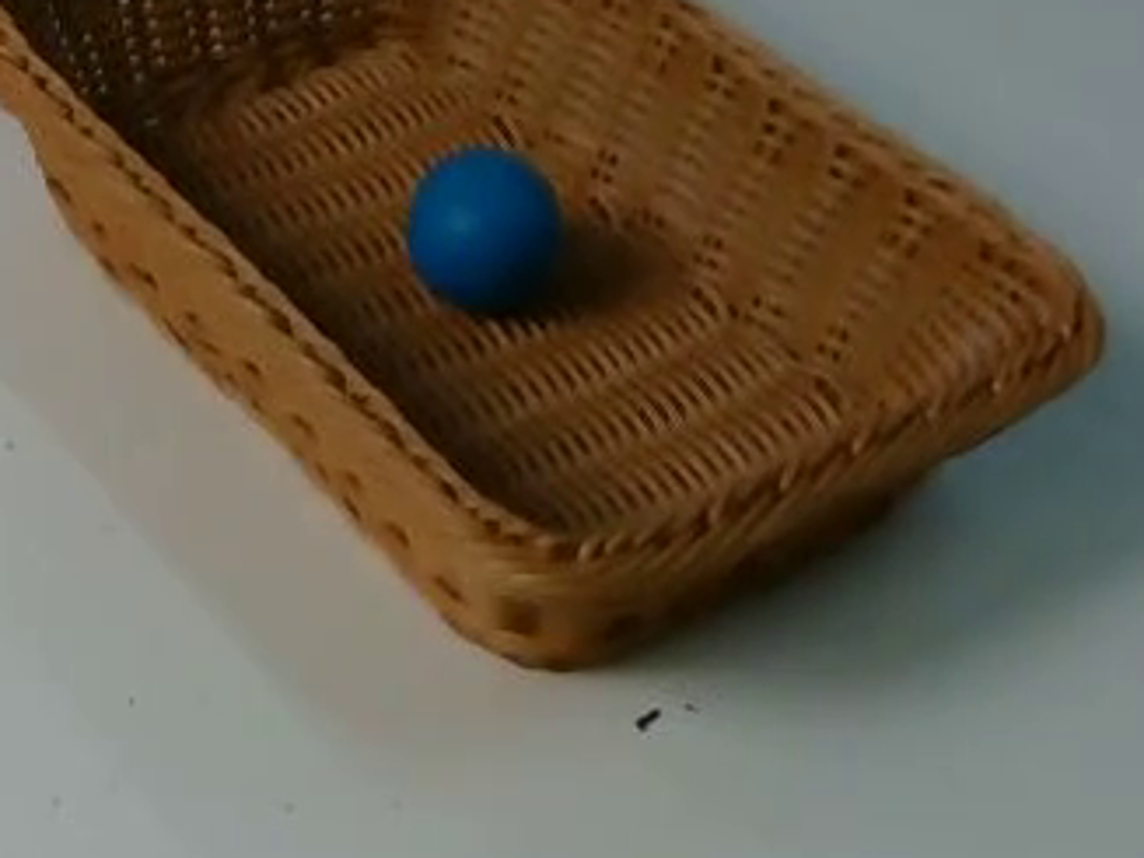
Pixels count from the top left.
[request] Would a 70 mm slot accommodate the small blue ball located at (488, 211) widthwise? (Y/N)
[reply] Y
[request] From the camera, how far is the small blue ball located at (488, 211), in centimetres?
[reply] 59.4 cm, roughly.
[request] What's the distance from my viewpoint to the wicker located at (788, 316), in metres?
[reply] About 0.615 m from the camera.
